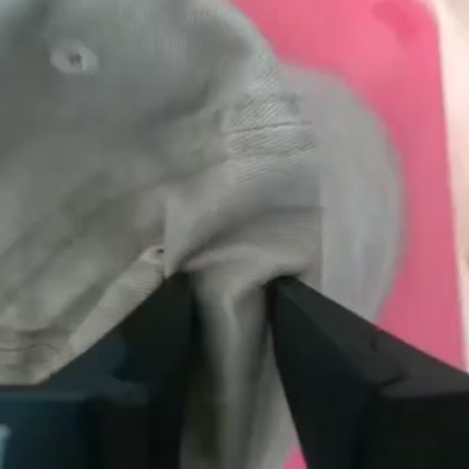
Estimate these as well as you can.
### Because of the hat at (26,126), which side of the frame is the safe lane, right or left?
right

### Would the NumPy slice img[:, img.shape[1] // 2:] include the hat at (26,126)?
no

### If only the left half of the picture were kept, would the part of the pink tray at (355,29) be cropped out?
yes

